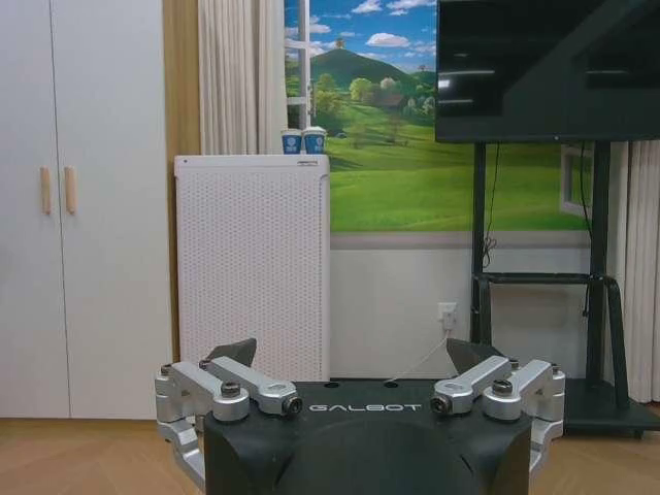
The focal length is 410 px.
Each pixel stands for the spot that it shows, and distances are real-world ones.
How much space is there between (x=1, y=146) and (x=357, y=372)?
1741 mm

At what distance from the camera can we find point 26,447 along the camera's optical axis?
1482mm

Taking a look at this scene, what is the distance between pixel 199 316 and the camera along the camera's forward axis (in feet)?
4.96

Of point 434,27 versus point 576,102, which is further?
point 434,27

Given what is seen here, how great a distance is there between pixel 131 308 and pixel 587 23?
6.835ft

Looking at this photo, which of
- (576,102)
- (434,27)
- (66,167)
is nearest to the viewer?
(66,167)

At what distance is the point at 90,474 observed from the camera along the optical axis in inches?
51.95

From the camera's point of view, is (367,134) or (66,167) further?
(367,134)

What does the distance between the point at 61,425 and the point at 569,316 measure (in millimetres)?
2266

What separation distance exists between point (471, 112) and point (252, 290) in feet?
3.71

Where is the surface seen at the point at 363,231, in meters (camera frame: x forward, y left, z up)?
(1.954, -0.151, 0.104)

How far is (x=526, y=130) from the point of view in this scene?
1.64m

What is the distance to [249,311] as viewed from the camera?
1.50m

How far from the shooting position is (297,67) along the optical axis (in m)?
1.91

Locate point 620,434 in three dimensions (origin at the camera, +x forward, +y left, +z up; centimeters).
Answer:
(156.8, -112.2, -70.7)

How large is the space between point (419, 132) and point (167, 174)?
1.13 m

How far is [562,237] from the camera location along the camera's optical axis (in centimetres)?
191.3

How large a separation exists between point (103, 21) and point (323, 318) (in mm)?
1320

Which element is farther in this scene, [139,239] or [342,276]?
[342,276]

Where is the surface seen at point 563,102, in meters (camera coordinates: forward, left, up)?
(1.624, -0.933, 0.608)

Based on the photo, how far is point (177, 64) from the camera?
1557 millimetres

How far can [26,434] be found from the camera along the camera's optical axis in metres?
1.56

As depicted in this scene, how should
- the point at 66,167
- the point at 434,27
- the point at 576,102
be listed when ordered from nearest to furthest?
the point at 66,167 < the point at 576,102 < the point at 434,27
